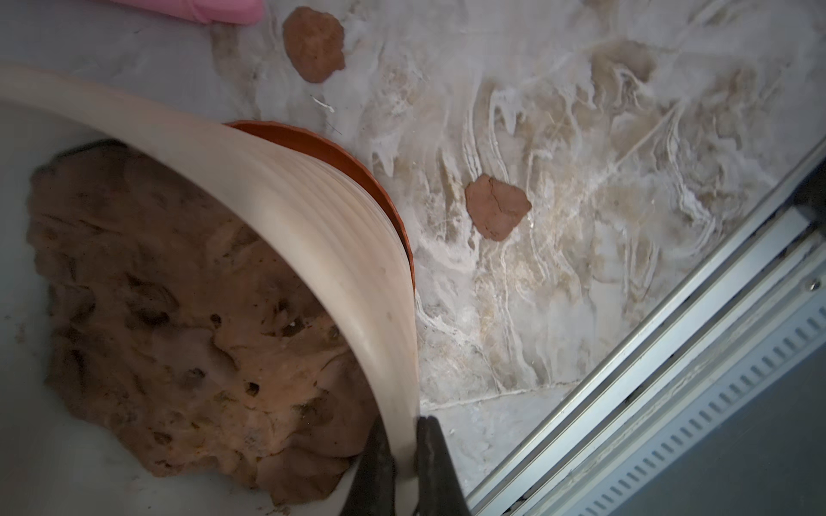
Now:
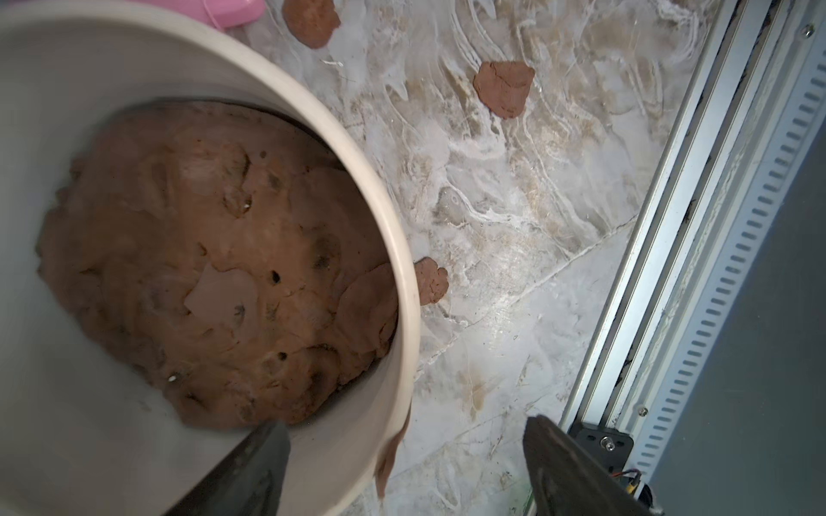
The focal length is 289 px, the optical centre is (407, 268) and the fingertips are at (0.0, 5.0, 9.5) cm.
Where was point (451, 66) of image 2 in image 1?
[448, 162]
